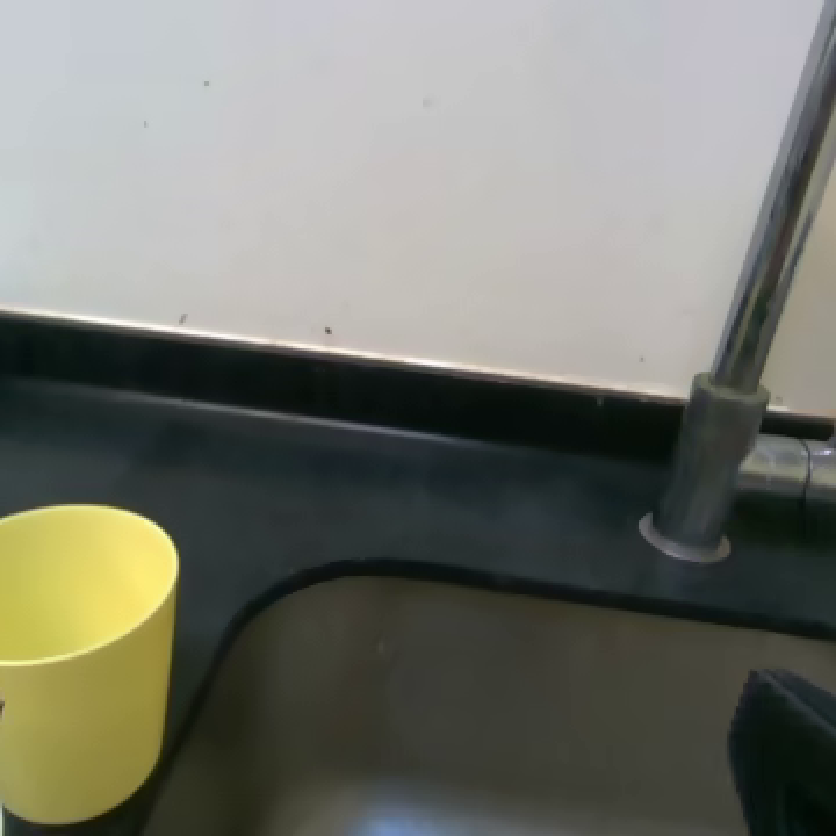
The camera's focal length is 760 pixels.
Is the yellow cup at [54, 579] leftward or rightward of the gripper?
left
gripper pushed 200 millimeters where it points... still short of the yellow cup at [54, 579]? Answer yes or no.
no
What advance is still needed to bring the fingertips level with the faucet? Give it in millimetres.
228 millimeters
Say whether the faucet is left of the gripper. Answer yes or no.
no
